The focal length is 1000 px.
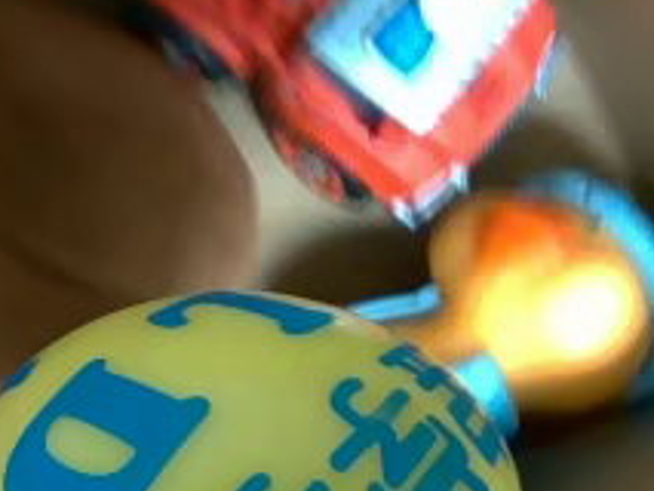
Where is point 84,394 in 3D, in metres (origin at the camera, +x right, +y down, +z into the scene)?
(-0.017, 0.011, 0.070)

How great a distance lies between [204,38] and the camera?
19.5 centimetres

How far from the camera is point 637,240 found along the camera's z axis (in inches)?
8.31

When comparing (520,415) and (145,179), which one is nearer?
(145,179)

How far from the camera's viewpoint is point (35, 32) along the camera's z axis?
0.525 ft

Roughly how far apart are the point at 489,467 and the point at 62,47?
0.374ft

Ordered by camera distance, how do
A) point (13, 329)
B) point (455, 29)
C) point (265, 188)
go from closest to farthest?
point (13, 329) < point (455, 29) < point (265, 188)

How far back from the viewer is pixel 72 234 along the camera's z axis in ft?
0.507

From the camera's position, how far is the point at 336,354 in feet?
0.243

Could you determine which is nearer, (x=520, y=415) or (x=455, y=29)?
(x=455, y=29)

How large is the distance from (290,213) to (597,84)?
0.079 metres

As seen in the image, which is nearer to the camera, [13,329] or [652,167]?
[13,329]

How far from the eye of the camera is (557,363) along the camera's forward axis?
0.206m

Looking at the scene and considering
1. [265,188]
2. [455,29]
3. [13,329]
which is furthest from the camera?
[265,188]

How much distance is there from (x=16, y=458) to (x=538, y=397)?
15.6 centimetres

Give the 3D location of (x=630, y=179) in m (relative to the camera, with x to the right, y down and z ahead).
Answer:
(0.075, -0.016, 0.258)

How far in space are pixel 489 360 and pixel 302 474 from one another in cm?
14.4

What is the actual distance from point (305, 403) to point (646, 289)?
6.03 inches

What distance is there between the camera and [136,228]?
16.1 centimetres

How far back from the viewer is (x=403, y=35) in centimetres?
17.6

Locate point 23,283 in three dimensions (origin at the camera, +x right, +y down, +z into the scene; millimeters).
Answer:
(-47, 6, 151)

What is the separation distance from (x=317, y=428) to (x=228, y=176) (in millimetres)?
112

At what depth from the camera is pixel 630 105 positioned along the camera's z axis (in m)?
0.238
